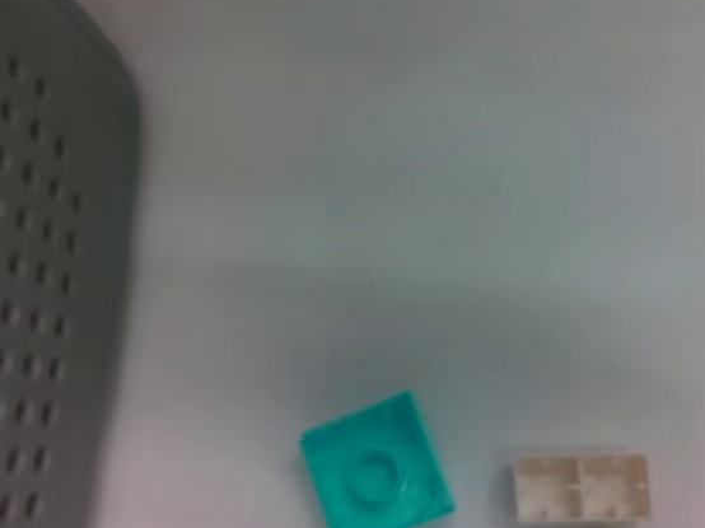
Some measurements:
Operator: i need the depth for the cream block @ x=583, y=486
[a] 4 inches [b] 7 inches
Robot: b
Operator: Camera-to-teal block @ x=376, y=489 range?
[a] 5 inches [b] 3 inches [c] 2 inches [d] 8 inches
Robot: d
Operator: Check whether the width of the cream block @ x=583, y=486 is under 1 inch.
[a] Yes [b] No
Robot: a
